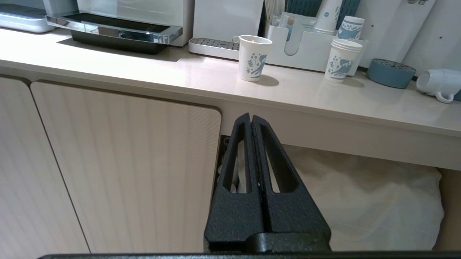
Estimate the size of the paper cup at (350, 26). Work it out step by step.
Real span ~ 5.8 cm
Edge pixels: (347, 39), (353, 17)
Span in the image = sqrt((353 - 347)**2 + (39 - 17)**2) = 23 px
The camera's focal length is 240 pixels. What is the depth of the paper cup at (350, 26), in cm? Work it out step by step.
Depth = focal length * real span / span in the image = 240 * 5.8 / 23 = 60.5 cm
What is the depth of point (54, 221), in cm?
74.2
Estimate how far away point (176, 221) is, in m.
0.698
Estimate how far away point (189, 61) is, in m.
0.604
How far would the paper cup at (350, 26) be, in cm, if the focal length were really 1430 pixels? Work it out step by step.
Depth = focal length * real span / span in the image = 1430 * 5.8 / 23 = 360.6 cm
